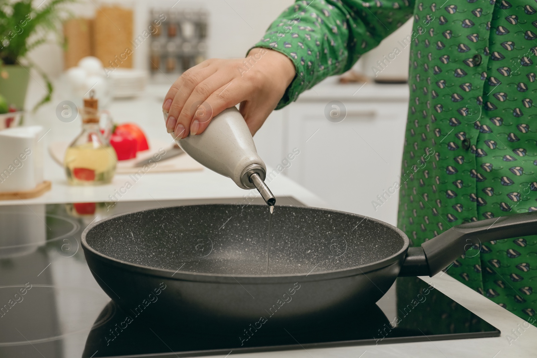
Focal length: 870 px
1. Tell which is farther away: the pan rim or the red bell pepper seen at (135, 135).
The red bell pepper
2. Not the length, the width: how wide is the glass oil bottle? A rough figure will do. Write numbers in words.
Seven centimetres
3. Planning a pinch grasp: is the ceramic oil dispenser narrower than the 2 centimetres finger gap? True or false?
False
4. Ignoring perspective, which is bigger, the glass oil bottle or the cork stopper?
The glass oil bottle
